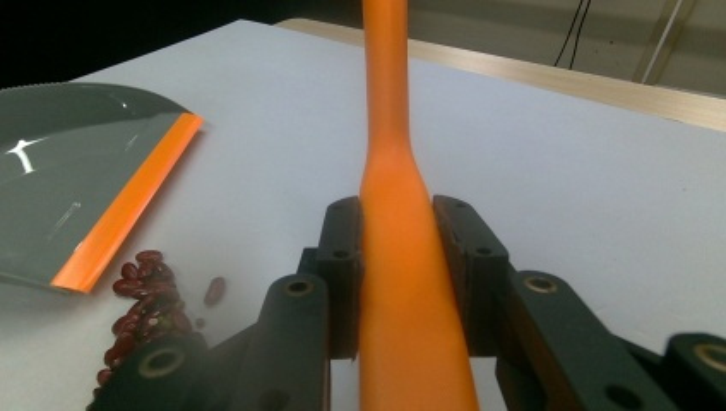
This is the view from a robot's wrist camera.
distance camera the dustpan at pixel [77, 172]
About 0.280m.
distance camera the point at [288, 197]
About 0.240m.
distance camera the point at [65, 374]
About 0.163m.
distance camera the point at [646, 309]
About 0.163m.
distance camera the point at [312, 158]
About 0.271m.
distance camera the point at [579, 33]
About 1.178m.
